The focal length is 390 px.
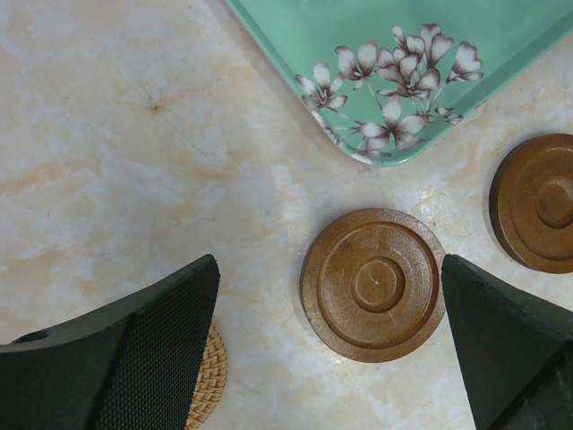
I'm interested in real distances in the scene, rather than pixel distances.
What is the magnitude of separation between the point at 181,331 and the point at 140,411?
26 mm

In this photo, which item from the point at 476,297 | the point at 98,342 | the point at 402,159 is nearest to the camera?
the point at 98,342

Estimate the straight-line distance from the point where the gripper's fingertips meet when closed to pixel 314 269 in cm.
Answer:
11.7

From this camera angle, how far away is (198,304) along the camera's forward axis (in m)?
0.13

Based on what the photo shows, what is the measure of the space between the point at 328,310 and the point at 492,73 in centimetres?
21.5

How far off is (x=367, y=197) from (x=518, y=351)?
7.79 inches

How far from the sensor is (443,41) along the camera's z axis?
0.901 feet

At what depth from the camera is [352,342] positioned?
0.27 metres

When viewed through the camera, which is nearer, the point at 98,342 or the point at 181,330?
the point at 98,342

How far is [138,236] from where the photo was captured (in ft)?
0.88

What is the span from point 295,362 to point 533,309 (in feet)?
0.70

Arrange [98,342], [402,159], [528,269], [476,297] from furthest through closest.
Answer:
[528,269] → [402,159] → [476,297] → [98,342]

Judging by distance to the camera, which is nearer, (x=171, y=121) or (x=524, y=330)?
(x=524, y=330)

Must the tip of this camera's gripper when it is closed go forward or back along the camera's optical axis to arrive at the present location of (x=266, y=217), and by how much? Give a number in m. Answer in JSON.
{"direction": "forward", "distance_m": 0.124}

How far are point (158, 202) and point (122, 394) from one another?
196 mm

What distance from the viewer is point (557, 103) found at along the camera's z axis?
0.29 metres

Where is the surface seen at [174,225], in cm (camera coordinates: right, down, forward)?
(-7.4, 0.7, 26.9)

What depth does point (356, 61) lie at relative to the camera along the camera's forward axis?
27.1 centimetres

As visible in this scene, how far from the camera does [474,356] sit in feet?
0.36

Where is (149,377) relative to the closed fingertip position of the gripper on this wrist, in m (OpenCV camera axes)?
(-0.049, 0.019, -0.053)

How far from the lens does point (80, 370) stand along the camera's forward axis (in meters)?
0.07

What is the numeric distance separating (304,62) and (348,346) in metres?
0.20

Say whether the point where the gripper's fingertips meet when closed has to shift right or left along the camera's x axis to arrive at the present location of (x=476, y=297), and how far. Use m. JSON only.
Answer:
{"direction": "right", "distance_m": 0.039}

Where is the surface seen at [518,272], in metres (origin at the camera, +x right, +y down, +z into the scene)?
(0.183, 0.046, 0.286)

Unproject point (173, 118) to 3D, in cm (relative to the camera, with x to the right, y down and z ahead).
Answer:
(-7.5, -6.4, 26.8)

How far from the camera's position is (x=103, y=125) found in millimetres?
265

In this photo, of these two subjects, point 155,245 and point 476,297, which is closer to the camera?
point 476,297
